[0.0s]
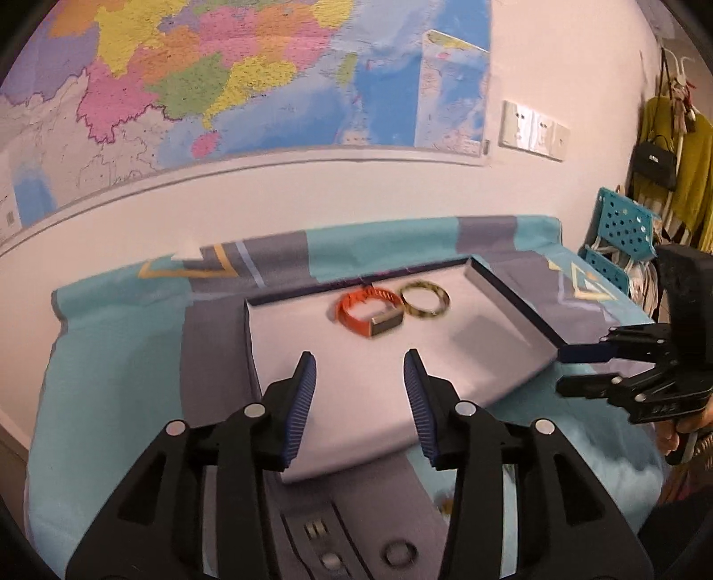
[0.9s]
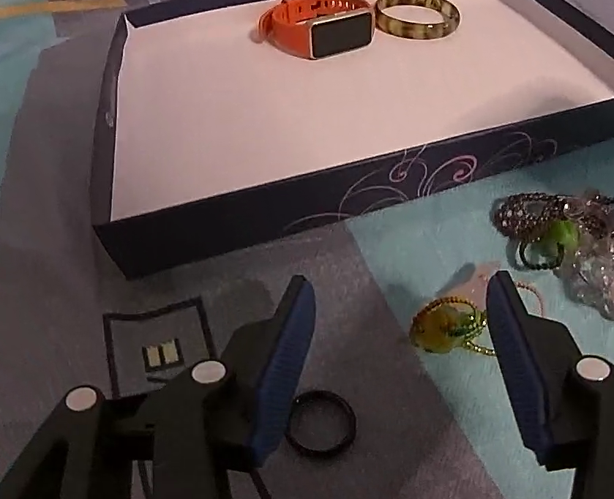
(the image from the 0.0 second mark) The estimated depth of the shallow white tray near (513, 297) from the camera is 29.9 centimetres.
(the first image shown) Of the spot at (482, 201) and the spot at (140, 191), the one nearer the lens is the spot at (140, 191).
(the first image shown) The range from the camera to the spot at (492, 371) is 24.0 centimetres.
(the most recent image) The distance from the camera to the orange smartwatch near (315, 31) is 23.2 centimetres.
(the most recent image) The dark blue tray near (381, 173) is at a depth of 16.2 centimetres.
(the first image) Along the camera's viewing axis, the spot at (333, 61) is 24.3 centimetres out.
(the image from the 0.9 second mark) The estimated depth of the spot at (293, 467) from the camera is 12.7 centimetres.
